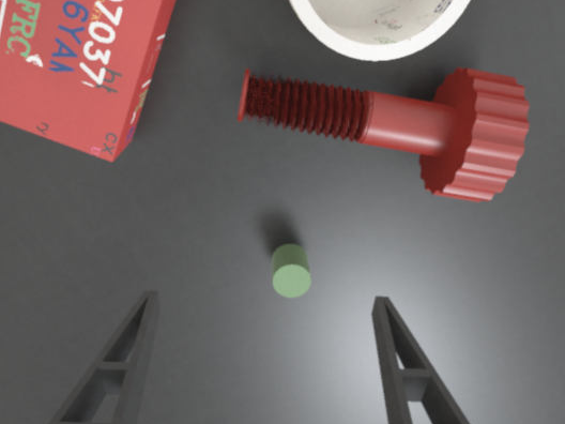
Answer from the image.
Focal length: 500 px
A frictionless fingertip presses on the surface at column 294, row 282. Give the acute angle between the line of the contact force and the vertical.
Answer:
0°
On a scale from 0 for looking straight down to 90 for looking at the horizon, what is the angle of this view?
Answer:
25°
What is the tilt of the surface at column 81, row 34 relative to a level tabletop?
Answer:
0°
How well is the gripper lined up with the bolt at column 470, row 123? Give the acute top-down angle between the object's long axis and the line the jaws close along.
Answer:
9°
